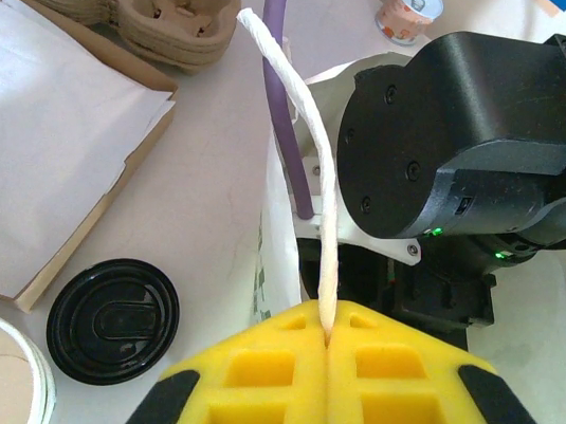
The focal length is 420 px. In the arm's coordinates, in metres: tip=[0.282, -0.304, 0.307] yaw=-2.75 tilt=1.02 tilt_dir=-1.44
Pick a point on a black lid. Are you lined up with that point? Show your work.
Black lid: at (113, 317)
Going straight down, the gripper lands at: (192, 383)
Gap right in the image ~ -0.067 m
Gap up in the image ~ 0.044 m
Image right, in the arm's axes = (cos(yaw), sin(yaw)) = (cos(-2.75), sin(-2.75)) = (-0.924, -0.382)
Image up, in the arm's axes = (-sin(yaw), cos(yaw)) = (0.382, -0.924)
Move = gap right * image right + gap up * image up = -0.067 * (-0.924, -0.382) + 0.044 * (0.382, -0.924) = (0.079, -0.015) m
Target = tip + move = (0.282, -0.304) + (0.079, -0.015) = (0.361, -0.319) m
Length of the move = sqrt(0.079**2 + (-0.015)**2) = 0.080 m
Lined up (within 0.02 m)? 0.080 >= 0.02, so no
